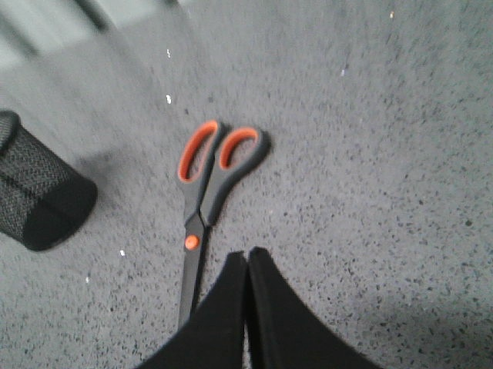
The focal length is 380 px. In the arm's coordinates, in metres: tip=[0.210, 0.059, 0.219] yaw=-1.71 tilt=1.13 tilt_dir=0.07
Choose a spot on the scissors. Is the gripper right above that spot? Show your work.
Scissors: pixel (207, 196)
Going straight down, the gripper lands at: (339, 365)
Gap right in the picture ≈ -0.075 m
Gap up in the picture ≈ 0.124 m
Picture right, in the arm's axes = (cos(yaw), sin(yaw)) = (cos(-1.71), sin(-1.71)) = (-0.139, -0.990)
Picture up, in the arm's axes = (-sin(yaw), cos(yaw)) = (0.990, -0.139)
Move = gap right · picture right + gap up · picture up = -0.075 · (-0.139, -0.990) + 0.124 · (0.990, -0.139) = (0.133, 0.057) m
Target = tip + move = (0.210, 0.059) + (0.133, 0.057) = (0.343, 0.116) m
Distance to move = √(0.133² + 0.057²) = 0.145 m
Lined up (within 0.02 m)? 0.145 ≥ 0.02, so no
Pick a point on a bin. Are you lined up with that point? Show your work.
Bin: pixel (35, 193)
Going straight down, the gripper lands at: (339, 365)
Gap right in the picture ≈ -0.215 m
Gap up in the picture ≈ 0.148 m
Picture right, in the arm's axes = (cos(yaw), sin(yaw)) = (cos(-1.71), sin(-1.71)) = (-0.139, -0.990)
Picture up, in the arm's axes = (-sin(yaw), cos(yaw)) = (0.990, -0.139)
Move = gap right · picture right + gap up · picture up = -0.215 · (-0.139, -0.990) + 0.148 · (0.990, -0.139) = (0.176, 0.192) m
Target = tip + move = (0.210, 0.059) + (0.176, 0.192) = (0.386, 0.251) m
Distance to move = √(0.176² + 0.192²) = 0.260 m
Lined up (within 0.02 m)? 0.260 ≥ 0.02, so no
